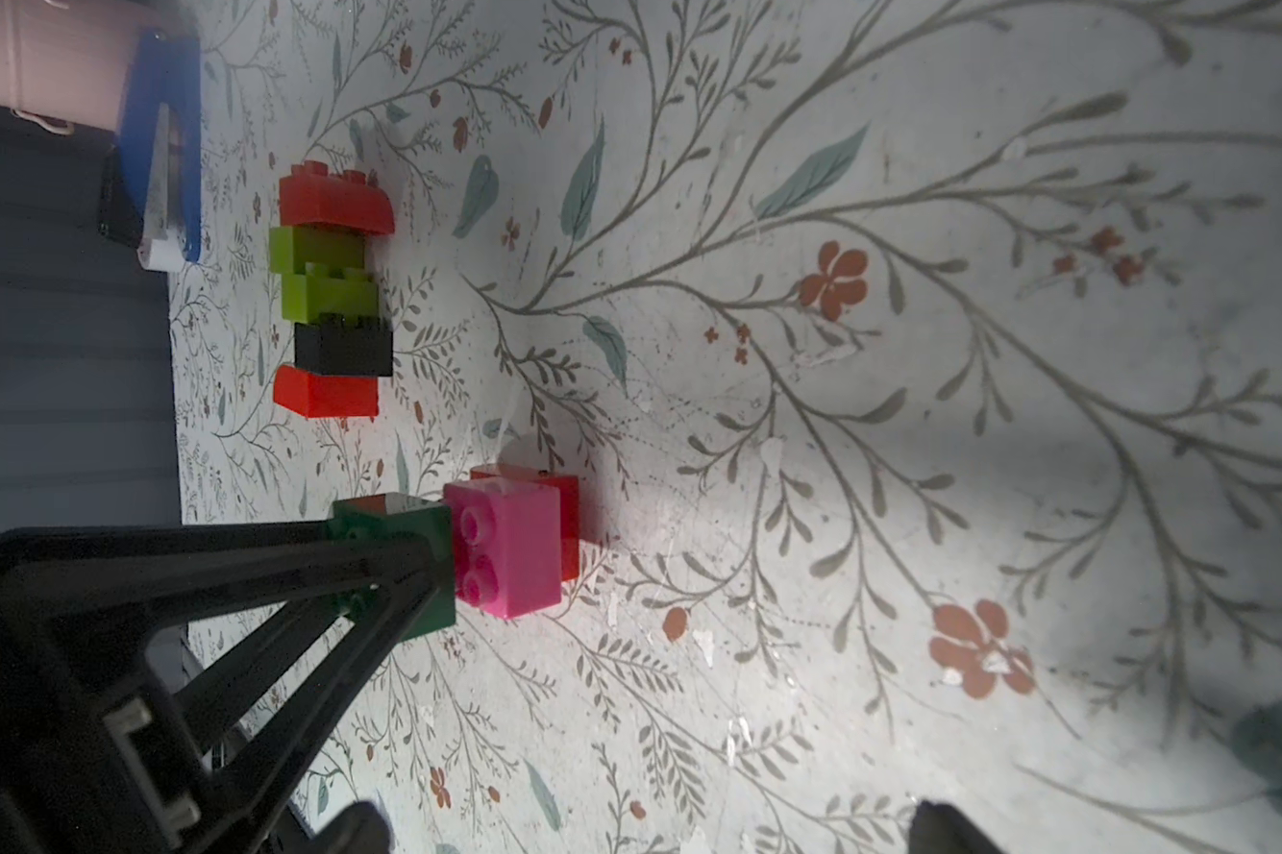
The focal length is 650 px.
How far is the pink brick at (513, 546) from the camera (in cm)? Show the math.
True size ≈ 2.9 cm
Endpoints: (455, 548), (561, 546)
Size in the image = √((561 − 455)² + (548 − 546)²) = 106 px
Distance from the camera = focal length × true size ÷ size in the image = 650 × 2.9 ÷ 106 = 17.8 cm
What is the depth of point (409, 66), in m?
0.26
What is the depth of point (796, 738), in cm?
15.7
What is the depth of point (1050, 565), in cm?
11.6
